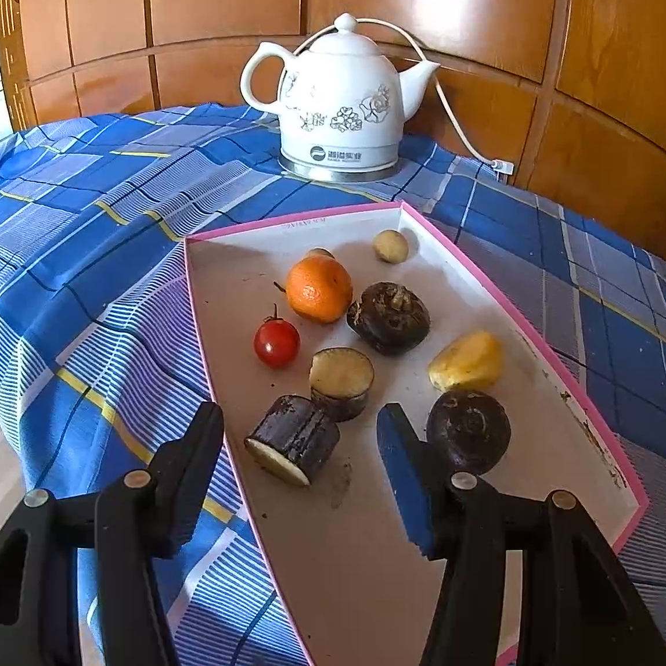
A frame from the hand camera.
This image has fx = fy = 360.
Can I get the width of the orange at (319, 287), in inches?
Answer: 1.6 inches.
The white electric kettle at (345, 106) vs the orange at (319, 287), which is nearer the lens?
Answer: The orange.
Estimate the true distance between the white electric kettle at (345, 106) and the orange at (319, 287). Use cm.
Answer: 23.4 centimetres.
